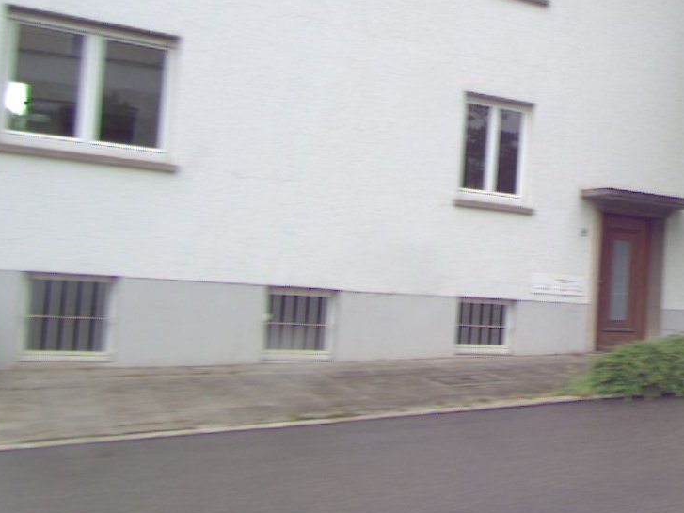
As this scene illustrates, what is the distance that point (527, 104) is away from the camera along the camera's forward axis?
44.7 ft

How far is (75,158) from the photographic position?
11.5m

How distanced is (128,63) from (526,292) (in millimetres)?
7424

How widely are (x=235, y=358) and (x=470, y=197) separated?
12.6ft

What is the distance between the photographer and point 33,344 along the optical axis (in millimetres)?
11587

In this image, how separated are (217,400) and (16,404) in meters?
1.71

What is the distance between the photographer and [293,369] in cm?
1141

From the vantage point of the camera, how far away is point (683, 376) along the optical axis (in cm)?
1012

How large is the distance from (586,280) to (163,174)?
6.27 meters

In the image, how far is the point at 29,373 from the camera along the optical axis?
10.9 meters

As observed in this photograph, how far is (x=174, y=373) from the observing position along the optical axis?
10963mm

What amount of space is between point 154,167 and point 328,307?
2782 mm

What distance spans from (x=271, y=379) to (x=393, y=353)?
8.47 feet

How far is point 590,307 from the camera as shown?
13.9 m

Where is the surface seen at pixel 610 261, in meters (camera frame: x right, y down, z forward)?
(4.27, 0.08, 14.40)

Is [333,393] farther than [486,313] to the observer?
No

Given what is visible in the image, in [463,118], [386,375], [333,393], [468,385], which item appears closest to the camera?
[333,393]

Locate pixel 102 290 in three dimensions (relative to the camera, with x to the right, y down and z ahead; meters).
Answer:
(-2.69, 0.37, 11.74)

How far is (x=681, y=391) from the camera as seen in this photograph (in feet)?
33.0

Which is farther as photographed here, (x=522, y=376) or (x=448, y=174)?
(x=448, y=174)

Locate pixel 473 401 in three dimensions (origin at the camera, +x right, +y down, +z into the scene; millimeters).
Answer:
(1356, 1439, 9526)

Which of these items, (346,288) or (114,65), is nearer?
(346,288)

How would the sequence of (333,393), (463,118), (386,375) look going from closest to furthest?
(333,393) < (386,375) < (463,118)
